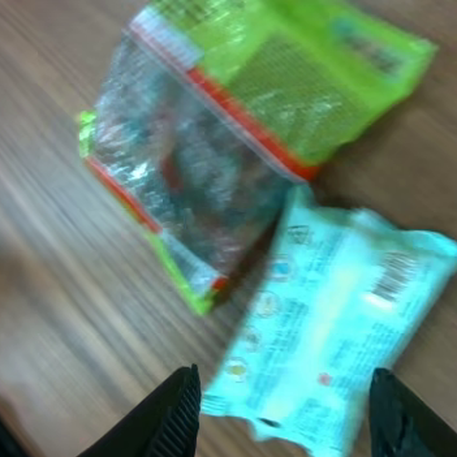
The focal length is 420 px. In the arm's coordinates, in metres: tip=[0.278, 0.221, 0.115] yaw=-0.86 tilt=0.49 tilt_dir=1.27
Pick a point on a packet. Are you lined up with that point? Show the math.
Packet: at (358, 272)
Where the gripper would land: (345, 307)
Offset right in the picture ≈ 0.006 m
Offset up in the picture ≈ 0.016 m
Picture right, in the arm's axes = (cos(yaw), sin(yaw)) = (cos(-0.86), sin(-0.86)) = (0.652, -0.758)
Picture up, in the arm's axes = (-sin(yaw), cos(yaw)) = (0.758, 0.652)
Move = offset right × picture right + offset up × picture up = 0.006 × (0.652, -0.758) + 0.016 × (0.758, 0.652) = (0.016, 0.006) m
New position = tip + move = (0.278, 0.221) + (0.016, 0.006) = (0.294, 0.227) m
Length of the move = √(0.016² + 0.006²) = 0.017 m
Lined up (within 0.02 m)? 0.017 < 0.02, so yes
